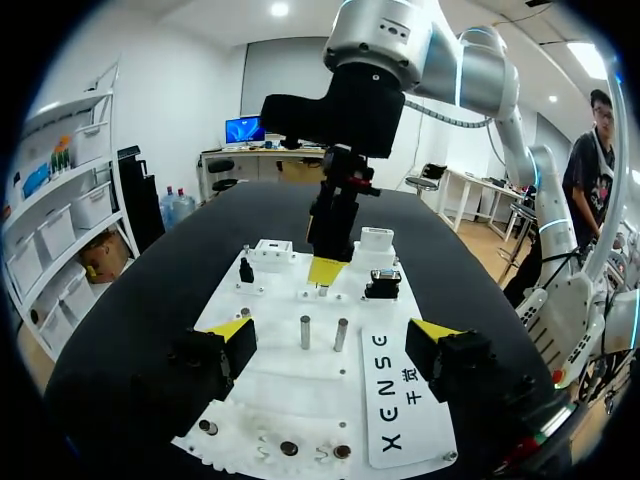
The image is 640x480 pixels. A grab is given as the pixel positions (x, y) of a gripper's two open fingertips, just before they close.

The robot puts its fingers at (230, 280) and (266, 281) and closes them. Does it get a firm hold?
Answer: Yes

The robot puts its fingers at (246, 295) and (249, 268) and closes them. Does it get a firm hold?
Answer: Yes

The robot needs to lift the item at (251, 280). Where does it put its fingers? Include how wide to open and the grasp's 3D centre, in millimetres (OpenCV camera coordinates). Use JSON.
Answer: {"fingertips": [[226, 283], [270, 277]], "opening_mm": 56, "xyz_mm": [-99, 43, 239]}

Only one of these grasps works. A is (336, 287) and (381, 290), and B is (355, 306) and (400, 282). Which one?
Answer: B

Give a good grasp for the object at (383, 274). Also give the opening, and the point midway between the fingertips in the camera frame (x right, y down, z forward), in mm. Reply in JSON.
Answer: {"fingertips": [[358, 293], [402, 294]], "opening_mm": 54, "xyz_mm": [59, 58, 236]}

